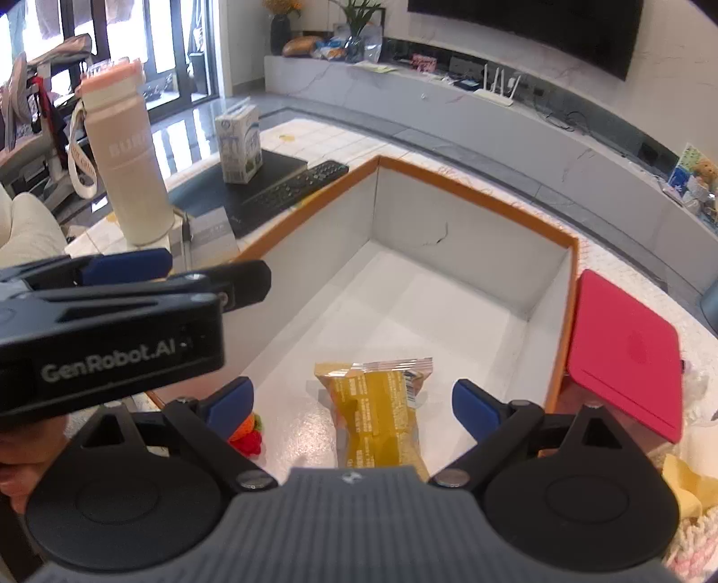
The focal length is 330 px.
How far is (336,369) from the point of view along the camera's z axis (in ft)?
0.798

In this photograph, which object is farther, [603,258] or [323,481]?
[603,258]

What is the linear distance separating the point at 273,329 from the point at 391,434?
142 millimetres

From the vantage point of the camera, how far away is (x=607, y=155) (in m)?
1.117

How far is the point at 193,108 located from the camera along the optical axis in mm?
1988

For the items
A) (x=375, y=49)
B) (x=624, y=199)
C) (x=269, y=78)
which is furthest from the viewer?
(x=269, y=78)

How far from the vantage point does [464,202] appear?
0.966 feet

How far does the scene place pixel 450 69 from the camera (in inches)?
59.73

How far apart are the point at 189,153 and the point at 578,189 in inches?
77.55

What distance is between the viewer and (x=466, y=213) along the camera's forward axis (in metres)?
0.301

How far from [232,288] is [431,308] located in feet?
0.821

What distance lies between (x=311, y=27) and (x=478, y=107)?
4.557 feet

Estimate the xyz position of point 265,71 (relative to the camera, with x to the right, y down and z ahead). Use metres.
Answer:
(-0.658, -1.688, 1.987)

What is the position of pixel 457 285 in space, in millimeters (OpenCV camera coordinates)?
(111, -17, 353)

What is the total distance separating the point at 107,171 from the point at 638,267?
1.746 m

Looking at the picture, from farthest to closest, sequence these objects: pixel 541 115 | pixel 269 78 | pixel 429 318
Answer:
1. pixel 269 78
2. pixel 541 115
3. pixel 429 318

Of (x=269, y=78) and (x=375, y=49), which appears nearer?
(x=375, y=49)

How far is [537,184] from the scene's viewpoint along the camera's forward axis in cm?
140.6

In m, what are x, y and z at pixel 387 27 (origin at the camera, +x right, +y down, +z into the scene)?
(0.196, -1.675, 1.534)

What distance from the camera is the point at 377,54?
5.439ft

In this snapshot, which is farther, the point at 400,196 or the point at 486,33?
the point at 486,33

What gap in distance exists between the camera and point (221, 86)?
199.2 centimetres

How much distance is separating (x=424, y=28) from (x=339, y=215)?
1.913 meters
